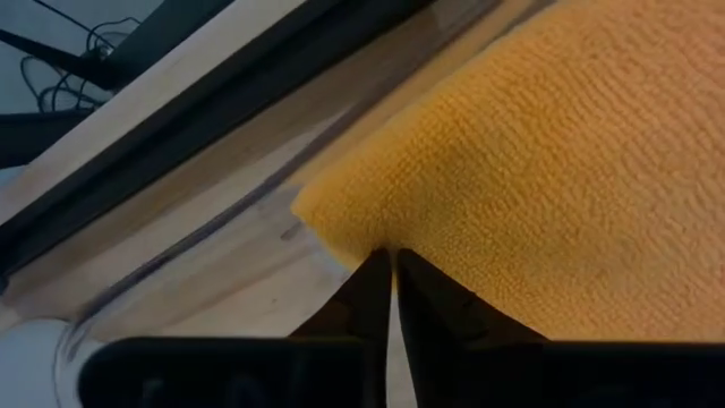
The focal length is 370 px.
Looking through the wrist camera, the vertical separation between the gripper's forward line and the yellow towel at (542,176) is 0.023 m up.
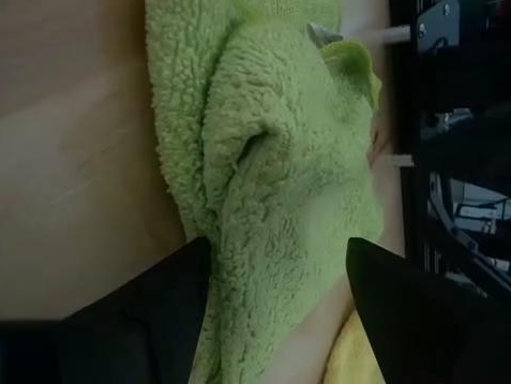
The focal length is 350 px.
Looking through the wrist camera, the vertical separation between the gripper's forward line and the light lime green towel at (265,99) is 0.049 m up.
